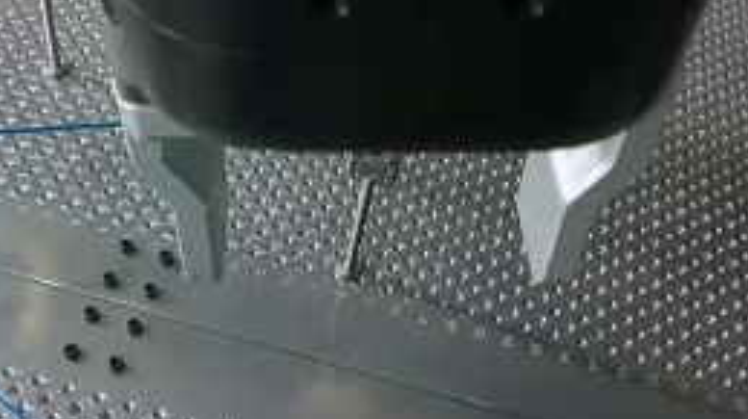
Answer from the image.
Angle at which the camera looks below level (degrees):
49°
